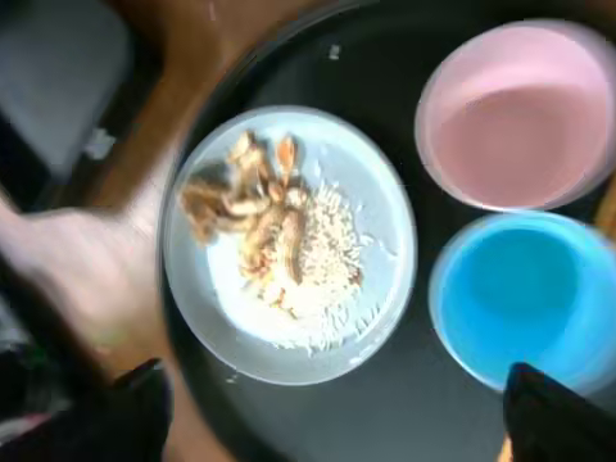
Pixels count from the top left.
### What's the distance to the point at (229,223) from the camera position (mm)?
Approximately 315 mm.

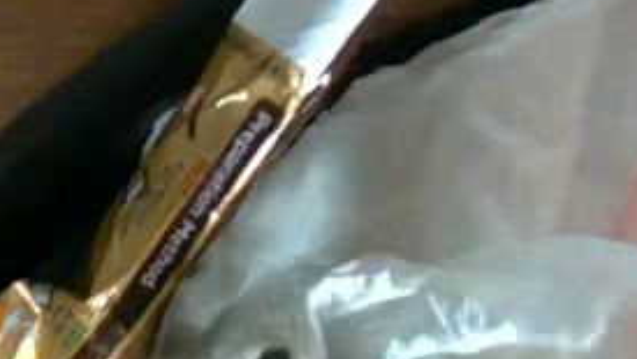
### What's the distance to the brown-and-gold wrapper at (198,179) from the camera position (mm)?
Approximately 83 mm.

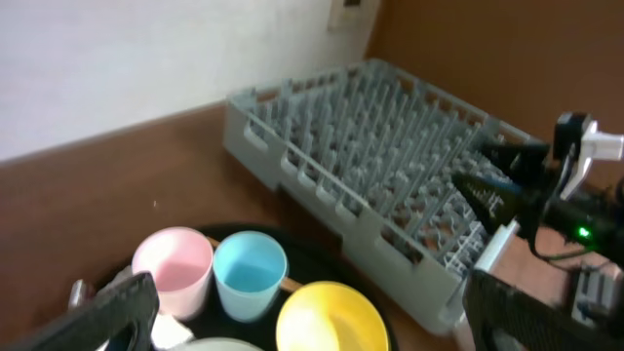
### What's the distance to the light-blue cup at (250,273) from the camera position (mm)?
Approximately 405 mm.

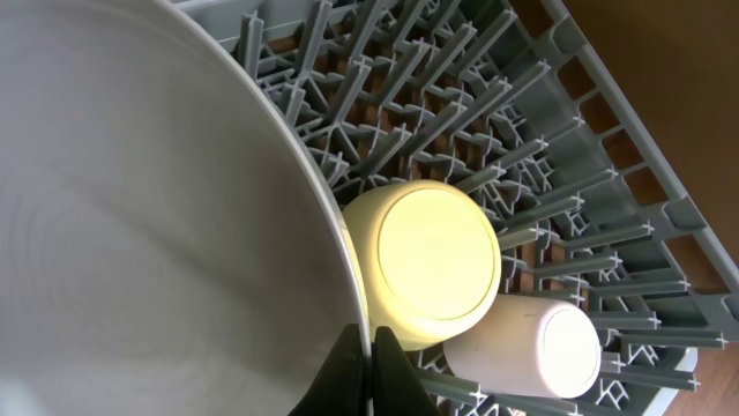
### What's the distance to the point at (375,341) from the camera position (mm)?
Approximately 82 mm.

